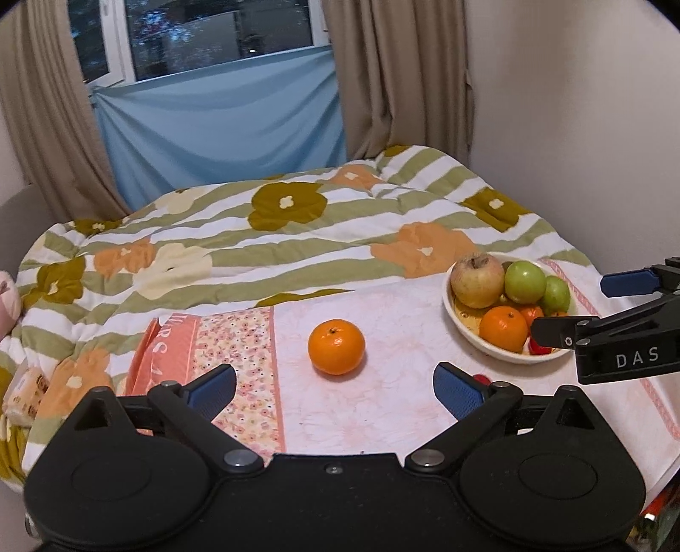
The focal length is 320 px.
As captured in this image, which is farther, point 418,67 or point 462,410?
point 418,67

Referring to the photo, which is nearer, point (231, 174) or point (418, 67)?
point (418, 67)

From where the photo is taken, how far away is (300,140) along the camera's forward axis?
1382mm

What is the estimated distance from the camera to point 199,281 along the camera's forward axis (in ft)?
2.570

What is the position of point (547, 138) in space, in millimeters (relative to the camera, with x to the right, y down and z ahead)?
(785, -578, 866)

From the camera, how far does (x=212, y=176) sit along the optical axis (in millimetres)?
1368

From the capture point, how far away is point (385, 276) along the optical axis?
73.0 centimetres

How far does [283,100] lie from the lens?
4.074ft

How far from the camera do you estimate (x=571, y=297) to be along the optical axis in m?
0.340

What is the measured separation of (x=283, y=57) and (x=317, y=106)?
0.298m

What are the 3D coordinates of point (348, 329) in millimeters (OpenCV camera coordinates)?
(15, 36, 327)

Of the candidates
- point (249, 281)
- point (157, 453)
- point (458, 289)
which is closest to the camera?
point (157, 453)

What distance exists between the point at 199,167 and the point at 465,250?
48.24 inches

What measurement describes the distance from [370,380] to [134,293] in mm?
748

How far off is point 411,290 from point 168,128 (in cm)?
137.0

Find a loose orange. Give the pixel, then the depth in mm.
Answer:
(336, 347), 316 mm

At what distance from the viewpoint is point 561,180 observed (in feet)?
2.863

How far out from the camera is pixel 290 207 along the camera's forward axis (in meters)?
0.954
